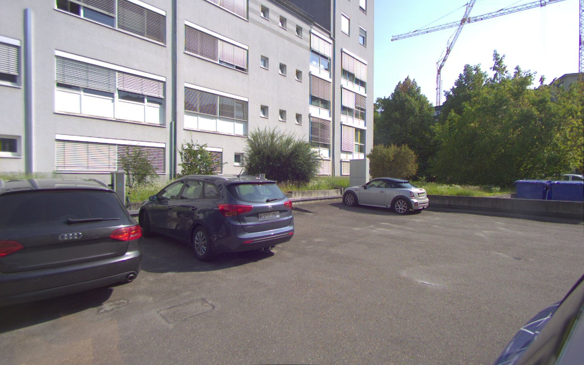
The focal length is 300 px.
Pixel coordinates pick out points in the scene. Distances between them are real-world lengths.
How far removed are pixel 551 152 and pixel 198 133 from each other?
20.4m

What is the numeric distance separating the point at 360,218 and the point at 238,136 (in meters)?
9.86

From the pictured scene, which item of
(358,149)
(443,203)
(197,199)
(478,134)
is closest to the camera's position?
(197,199)

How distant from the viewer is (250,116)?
60.6ft

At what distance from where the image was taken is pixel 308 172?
14497 millimetres

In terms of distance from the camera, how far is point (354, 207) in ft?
43.0

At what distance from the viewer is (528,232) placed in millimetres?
7992

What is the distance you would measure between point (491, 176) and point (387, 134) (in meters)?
18.8

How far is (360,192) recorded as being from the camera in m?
13.3

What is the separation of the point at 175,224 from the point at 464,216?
32.6ft

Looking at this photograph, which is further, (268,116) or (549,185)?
(268,116)

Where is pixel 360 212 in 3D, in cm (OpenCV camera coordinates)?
(278, 125, 1159)

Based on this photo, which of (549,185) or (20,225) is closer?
(20,225)

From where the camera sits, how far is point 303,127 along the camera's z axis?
2217 centimetres

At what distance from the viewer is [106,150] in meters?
12.8

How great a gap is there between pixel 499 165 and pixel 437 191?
332 inches

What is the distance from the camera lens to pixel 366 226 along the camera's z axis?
8.81 meters

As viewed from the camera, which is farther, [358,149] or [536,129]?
[358,149]

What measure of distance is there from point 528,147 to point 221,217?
65.8 feet

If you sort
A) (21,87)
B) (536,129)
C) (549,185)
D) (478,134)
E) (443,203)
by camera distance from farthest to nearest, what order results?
(478,134), (536,129), (549,185), (443,203), (21,87)

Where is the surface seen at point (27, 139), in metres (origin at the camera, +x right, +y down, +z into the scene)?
(-9.36, -1.37, 10.83)

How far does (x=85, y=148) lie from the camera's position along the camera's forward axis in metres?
12.2

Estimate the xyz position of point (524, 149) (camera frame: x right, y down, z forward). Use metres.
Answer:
(13.88, -1.68, 17.76)
